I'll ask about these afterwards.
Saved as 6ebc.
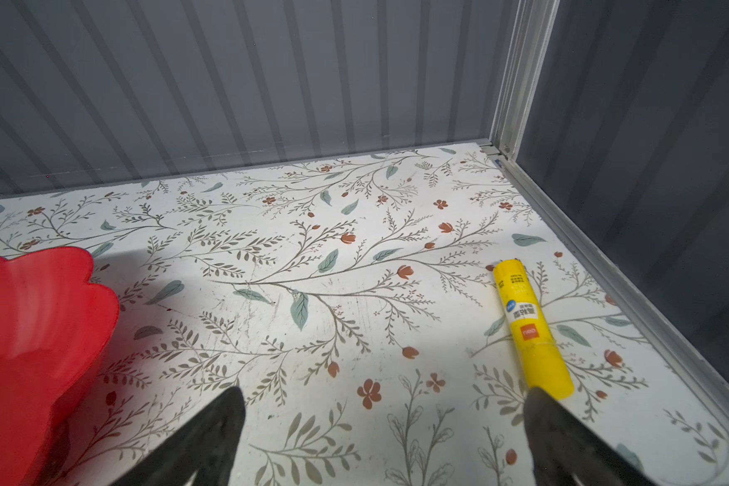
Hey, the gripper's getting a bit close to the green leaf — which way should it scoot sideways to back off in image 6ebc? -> left
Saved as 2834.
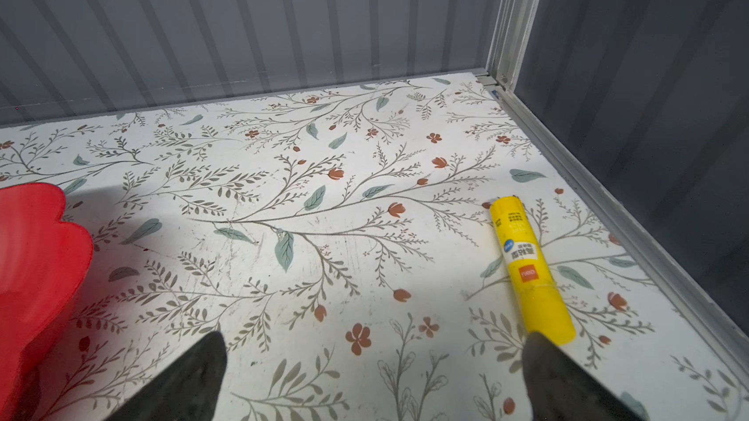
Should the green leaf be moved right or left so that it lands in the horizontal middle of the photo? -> left
